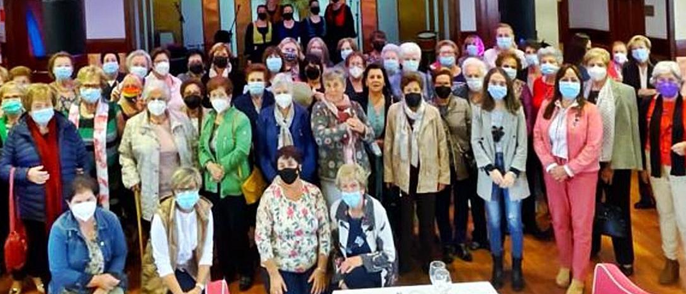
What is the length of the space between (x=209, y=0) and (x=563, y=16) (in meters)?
5.40

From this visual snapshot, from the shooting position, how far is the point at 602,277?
3072mm

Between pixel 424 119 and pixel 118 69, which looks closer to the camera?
pixel 424 119

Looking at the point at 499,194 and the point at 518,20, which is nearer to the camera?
the point at 499,194

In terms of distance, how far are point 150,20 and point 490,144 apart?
627 cm

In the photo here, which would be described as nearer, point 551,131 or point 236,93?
point 551,131

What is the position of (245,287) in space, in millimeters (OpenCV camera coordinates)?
(-658, 944, 5585)

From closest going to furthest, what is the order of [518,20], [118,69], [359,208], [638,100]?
[359,208] < [638,100] < [118,69] < [518,20]

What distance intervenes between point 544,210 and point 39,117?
4092 mm

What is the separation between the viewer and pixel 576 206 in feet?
16.8

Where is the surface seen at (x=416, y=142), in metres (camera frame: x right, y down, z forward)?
(0.48, -0.03, 5.39)

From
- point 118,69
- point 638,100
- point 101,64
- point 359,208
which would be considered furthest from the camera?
point 101,64

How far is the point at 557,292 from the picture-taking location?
534 centimetres

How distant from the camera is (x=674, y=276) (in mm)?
5426

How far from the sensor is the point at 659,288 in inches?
210

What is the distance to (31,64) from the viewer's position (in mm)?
10545

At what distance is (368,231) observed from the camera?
4.62 m

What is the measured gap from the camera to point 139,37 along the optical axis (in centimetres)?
1007

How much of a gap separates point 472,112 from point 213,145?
66.8 inches

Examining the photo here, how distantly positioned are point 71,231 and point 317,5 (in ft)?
21.3

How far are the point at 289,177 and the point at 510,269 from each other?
1.78m

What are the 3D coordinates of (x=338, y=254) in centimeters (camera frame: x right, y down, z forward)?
(-3, 62, 483)

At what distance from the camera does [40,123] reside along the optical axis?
5008 mm
